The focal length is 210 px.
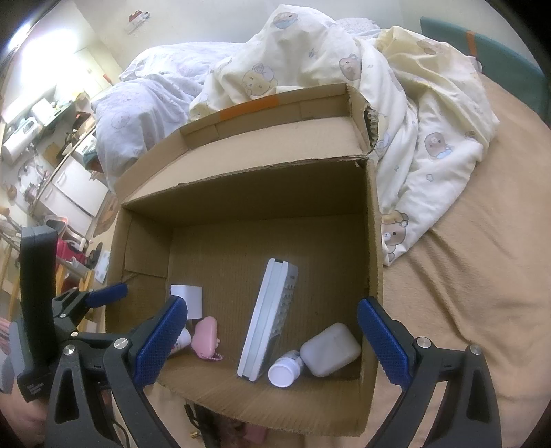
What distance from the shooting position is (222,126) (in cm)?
29.9

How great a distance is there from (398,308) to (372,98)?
0.246m

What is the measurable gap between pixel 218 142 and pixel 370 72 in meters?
0.252

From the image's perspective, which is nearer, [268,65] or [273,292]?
[273,292]

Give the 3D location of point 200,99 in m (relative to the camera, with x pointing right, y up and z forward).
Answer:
(-0.141, 0.269, 0.325)

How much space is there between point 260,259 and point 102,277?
1634 millimetres

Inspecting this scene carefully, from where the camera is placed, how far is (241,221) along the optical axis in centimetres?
26.0

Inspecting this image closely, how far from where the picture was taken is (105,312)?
7.27 inches

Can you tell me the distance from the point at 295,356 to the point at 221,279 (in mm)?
130

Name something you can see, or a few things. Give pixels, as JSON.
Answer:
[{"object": "bed", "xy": [482, 276]}]

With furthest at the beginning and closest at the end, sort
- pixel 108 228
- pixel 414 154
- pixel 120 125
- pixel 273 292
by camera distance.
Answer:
pixel 108 228 > pixel 120 125 > pixel 414 154 > pixel 273 292

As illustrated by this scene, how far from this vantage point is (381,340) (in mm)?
77

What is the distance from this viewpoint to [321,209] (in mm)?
206

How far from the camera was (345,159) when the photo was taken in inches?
4.94

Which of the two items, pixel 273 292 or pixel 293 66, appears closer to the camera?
pixel 273 292

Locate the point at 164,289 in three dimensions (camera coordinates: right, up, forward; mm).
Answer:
(-165, -75, 281)

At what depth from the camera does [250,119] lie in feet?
0.929

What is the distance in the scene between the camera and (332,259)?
0.211 metres
